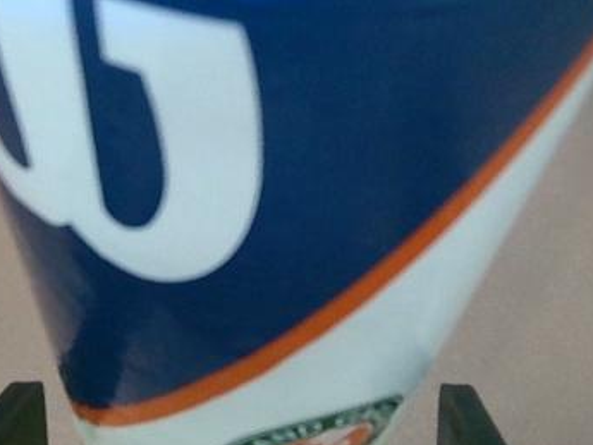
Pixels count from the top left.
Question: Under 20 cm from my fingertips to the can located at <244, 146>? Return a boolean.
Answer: true

